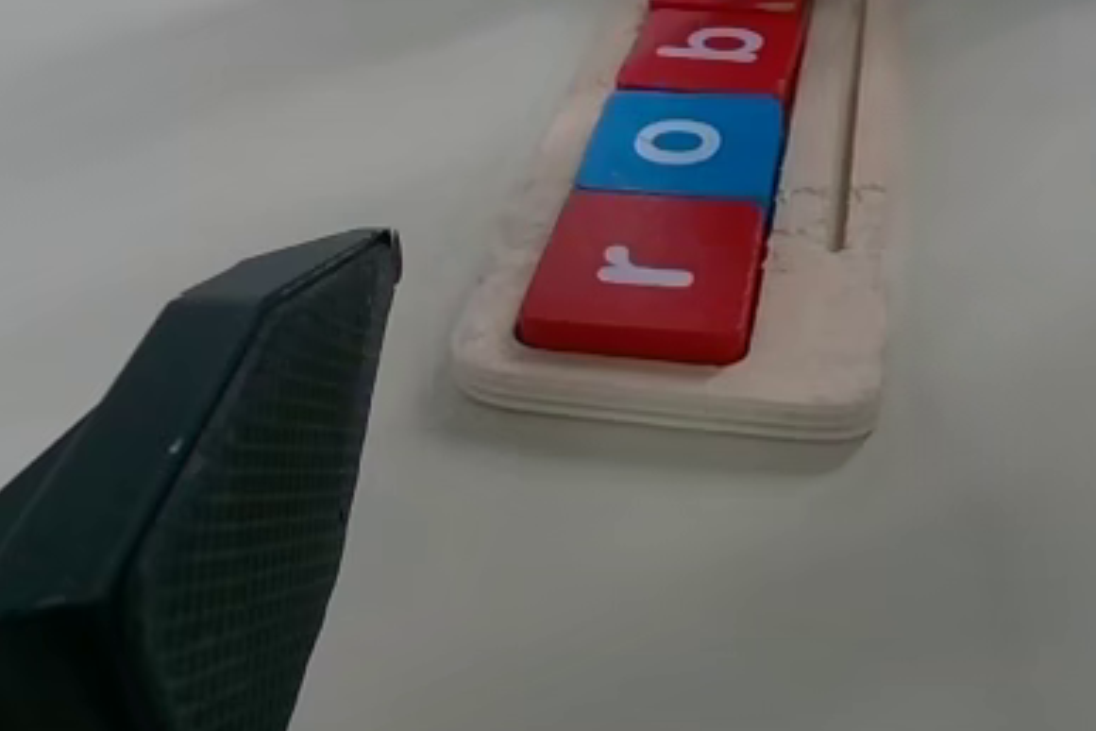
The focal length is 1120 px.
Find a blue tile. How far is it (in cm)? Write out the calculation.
Position in the image: (658, 143)
Edges: (596, 133), (779, 155)
Apparent size = sqrt((779 - 596)^2 + (155 - 133)^2) = 184 px
Physical size ≈ 2.9 cm
Depth = focal length * physical size / apparent size = 1120 * 2.9 / 184 = 17.7 cm
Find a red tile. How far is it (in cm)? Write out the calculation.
Position in the image: (638, 273)
Edges: (540, 267), (758, 286)
Apparent size = sqrt((758 - 540)^2 + (286 - 267)^2) = 219 px
Physical size ≈ 2.9 cm
Depth = focal length * physical size / apparent size = 1120 * 2.9 / 219 = 14.8 cm
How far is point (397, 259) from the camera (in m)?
0.11
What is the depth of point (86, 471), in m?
0.06
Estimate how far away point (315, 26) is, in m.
0.24
